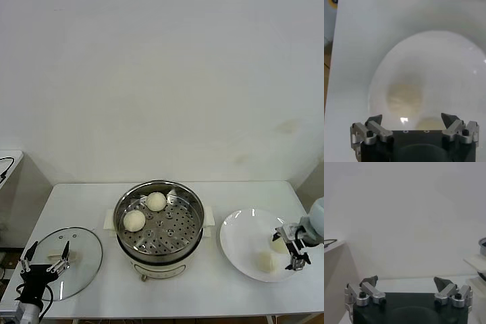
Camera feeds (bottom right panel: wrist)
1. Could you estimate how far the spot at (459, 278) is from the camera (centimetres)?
64.8cm
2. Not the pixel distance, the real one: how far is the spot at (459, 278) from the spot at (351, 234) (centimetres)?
53.1cm
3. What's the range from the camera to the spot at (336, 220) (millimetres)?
655mm
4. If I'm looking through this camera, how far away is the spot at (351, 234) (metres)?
0.665m
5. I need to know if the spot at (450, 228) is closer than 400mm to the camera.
No
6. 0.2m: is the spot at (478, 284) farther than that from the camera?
Yes
